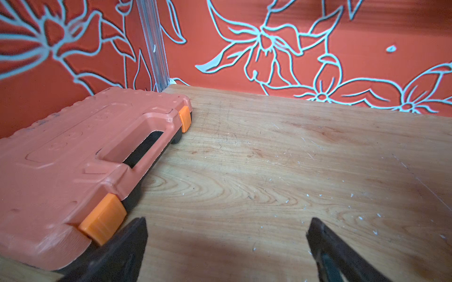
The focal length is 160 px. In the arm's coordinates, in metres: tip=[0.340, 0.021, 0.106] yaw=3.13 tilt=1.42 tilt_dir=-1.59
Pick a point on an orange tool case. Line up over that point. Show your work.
Orange tool case: at (76, 162)
Where the gripper would land: (225, 279)
Gap right in the picture ≈ -0.172 m
Gap up in the picture ≈ 0.083 m
Picture right, in the arm's axes = (cos(yaw), sin(yaw)) = (cos(3.13), sin(3.13)) = (-1.000, 0.012)
Picture up, in the arm's axes = (-sin(yaw), cos(yaw)) = (-0.012, -1.000)
Move = gap right × picture right + gap up × picture up = -0.172 × (-1.000, 0.012) + 0.083 × (-0.012, -1.000) = (0.171, -0.085) m
New position = tip + move = (0.340, 0.021) + (0.171, -0.085) = (0.511, -0.064) m
Length of the move = √(0.171² + (-0.085)²) = 0.191 m
Lined up before moving (within 0.02 m)? 0.191 ≥ 0.02, so no
